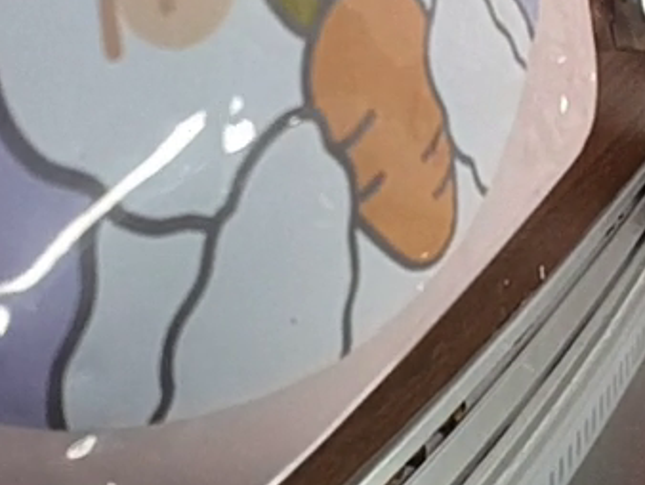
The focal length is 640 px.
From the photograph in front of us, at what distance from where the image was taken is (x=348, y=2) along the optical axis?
7.8cm

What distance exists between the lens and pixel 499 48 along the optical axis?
10.9 centimetres

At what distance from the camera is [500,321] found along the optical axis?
25.2 centimetres

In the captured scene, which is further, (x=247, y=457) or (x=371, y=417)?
(x=371, y=417)

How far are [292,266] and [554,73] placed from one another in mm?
83

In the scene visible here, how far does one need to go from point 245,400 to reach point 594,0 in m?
0.301

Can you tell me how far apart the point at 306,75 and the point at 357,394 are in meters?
0.048

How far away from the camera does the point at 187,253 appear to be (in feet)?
0.218

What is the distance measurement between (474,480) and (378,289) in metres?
0.190

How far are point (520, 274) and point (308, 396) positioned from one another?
0.193 m

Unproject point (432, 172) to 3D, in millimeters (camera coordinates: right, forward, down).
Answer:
(17, 99, -11)

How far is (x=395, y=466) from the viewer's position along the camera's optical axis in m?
0.210

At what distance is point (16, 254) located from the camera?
0.171ft

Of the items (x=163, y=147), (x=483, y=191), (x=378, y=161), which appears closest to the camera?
(x=163, y=147)

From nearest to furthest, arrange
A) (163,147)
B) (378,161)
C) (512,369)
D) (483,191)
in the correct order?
(163,147)
(378,161)
(483,191)
(512,369)

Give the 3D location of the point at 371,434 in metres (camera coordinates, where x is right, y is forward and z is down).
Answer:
(0.016, 0.199, 0.061)

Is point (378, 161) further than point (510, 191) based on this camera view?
No

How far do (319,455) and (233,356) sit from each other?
11.9 centimetres

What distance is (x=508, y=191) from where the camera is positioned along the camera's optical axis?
0.399 feet

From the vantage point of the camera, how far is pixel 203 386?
72 millimetres

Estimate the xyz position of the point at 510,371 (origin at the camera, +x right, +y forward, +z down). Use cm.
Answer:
(8.0, 26.1, 5.4)

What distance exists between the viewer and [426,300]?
0.344ft
